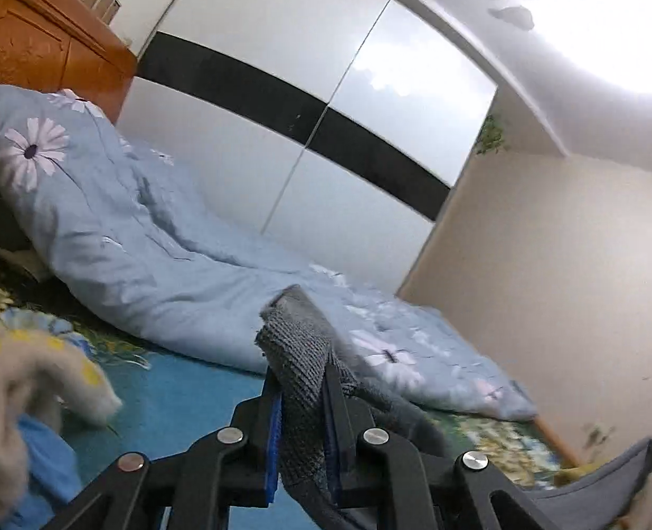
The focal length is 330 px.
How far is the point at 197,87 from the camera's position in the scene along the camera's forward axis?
4.660 feet

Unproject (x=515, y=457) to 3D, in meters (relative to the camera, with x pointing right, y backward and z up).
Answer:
(0.576, -0.718, -0.548)

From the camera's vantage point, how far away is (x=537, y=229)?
2.52m

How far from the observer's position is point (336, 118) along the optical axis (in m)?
1.71

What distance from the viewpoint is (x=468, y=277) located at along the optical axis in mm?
3107

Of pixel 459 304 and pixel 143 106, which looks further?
pixel 459 304

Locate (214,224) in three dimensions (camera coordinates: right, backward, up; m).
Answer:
(-0.436, -1.225, 0.163)

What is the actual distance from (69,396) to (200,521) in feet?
0.94

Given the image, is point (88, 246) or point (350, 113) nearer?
point (88, 246)

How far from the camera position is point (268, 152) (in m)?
1.66

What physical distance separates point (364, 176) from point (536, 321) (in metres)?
1.83

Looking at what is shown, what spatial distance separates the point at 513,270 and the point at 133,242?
294.2cm

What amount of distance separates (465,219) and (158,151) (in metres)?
3.17

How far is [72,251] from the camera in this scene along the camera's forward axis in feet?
1.31

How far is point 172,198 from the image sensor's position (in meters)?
0.86

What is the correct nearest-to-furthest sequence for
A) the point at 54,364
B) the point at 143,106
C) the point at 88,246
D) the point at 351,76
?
1. the point at 54,364
2. the point at 88,246
3. the point at 143,106
4. the point at 351,76

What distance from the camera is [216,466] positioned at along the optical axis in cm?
6.0

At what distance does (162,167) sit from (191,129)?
63.3 centimetres

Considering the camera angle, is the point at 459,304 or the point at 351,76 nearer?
the point at 351,76

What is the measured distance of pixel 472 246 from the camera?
3171 mm

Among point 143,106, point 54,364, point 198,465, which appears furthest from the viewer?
point 143,106

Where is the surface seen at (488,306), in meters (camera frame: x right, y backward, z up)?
(1.523, -2.763, -0.367)

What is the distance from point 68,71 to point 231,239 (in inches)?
32.06
